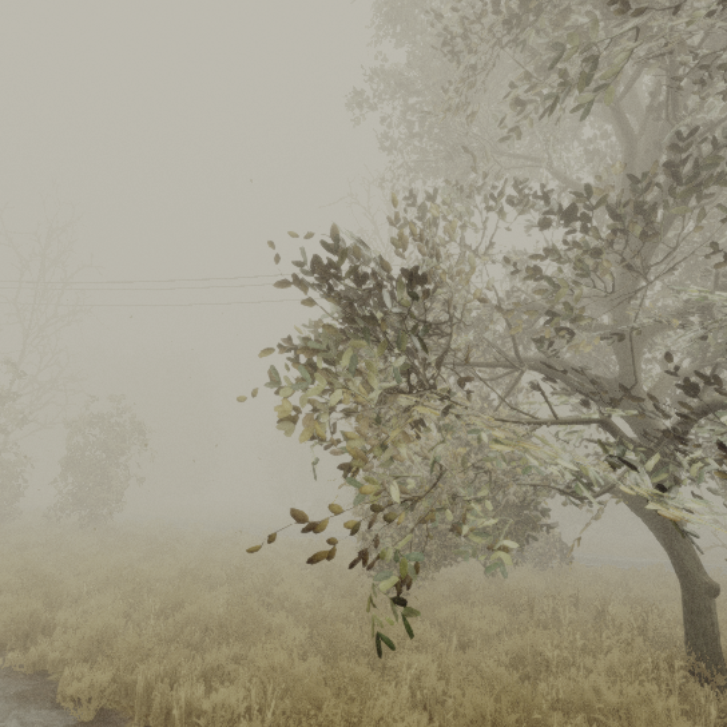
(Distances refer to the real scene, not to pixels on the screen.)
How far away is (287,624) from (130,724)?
8.78ft

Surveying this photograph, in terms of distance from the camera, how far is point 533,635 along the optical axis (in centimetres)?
633

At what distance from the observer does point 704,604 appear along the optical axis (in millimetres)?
5884

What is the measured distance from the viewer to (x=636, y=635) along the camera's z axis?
7.09 m

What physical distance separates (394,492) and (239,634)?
4312 mm

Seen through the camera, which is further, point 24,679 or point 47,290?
point 47,290

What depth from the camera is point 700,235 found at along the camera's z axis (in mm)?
9598

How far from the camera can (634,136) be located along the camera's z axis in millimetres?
6893

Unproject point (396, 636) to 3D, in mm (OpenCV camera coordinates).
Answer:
(461, 3739, 6065)

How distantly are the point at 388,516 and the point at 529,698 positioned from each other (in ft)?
7.87

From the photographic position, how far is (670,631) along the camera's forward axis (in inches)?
294

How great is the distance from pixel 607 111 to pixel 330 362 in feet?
27.7

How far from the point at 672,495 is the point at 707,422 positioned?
780 centimetres

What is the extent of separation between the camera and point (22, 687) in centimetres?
530

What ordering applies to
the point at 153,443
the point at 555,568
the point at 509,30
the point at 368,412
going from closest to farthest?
the point at 368,412 → the point at 509,30 → the point at 555,568 → the point at 153,443

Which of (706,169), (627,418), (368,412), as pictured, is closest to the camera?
(368,412)

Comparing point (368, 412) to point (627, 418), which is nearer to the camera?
point (368, 412)

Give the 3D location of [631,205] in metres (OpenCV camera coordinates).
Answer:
(2.96, -1.75, 4.56)

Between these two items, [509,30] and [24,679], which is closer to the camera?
[509,30]

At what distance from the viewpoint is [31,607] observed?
6.68 m
